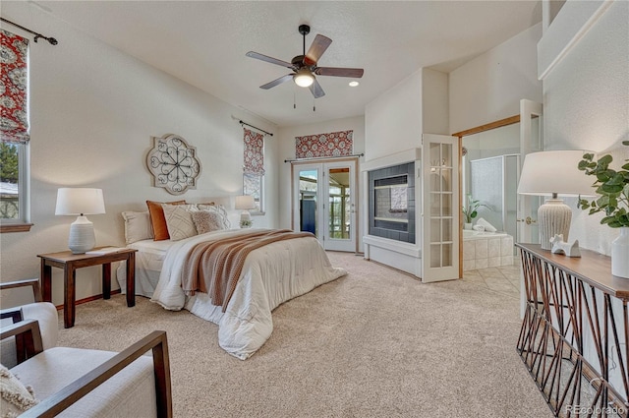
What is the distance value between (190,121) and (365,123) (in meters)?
3.10

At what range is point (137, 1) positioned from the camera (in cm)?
245

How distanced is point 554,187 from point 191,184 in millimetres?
4154

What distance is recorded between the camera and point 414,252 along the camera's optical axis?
3789 mm

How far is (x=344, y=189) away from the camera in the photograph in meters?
6.01

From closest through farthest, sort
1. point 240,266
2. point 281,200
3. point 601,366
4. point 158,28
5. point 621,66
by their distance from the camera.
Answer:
1. point 601,366
2. point 621,66
3. point 240,266
4. point 158,28
5. point 281,200

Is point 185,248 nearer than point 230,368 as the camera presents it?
No

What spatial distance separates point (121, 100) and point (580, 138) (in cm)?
438

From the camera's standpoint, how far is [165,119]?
150 inches

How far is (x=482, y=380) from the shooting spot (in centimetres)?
166

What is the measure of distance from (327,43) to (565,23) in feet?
5.46

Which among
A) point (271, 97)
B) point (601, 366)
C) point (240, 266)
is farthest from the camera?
point (271, 97)

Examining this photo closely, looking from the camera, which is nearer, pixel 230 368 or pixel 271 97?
pixel 230 368

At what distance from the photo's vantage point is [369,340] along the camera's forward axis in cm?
212

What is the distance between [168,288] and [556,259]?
298cm

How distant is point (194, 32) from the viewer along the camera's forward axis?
2.90 metres

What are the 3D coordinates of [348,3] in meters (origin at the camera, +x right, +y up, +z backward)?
(0.30, 1.84, -2.47)

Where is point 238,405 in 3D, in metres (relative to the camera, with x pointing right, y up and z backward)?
(-0.40, -1.04, -1.46)

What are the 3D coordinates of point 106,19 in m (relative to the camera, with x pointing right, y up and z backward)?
(-2.03, 1.85, -2.70)

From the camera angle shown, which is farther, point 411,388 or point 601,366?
point 411,388

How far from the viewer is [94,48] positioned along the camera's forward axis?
9.87 feet

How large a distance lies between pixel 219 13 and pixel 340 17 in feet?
3.75

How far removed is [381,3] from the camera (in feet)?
8.09
